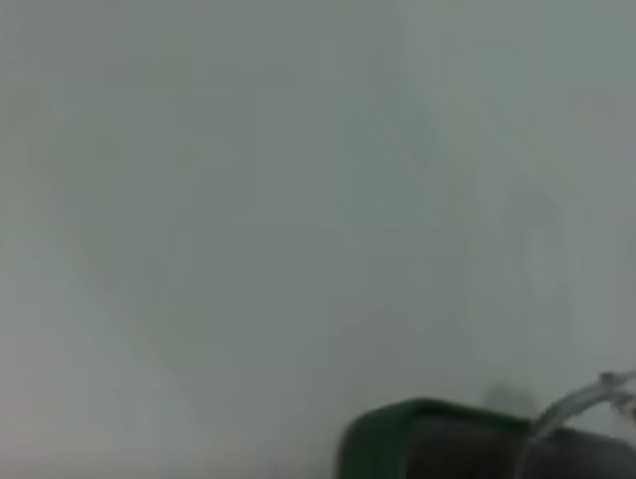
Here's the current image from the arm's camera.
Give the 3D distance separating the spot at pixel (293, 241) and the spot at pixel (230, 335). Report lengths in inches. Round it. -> 1 inch
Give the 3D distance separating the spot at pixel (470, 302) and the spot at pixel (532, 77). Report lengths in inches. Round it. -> 2 inches
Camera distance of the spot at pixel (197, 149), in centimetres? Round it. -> 22 centimetres
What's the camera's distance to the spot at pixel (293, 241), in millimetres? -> 232 millimetres
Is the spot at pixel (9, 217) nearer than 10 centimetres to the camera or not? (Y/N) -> N
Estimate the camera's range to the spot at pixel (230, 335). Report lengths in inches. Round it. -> 9 inches
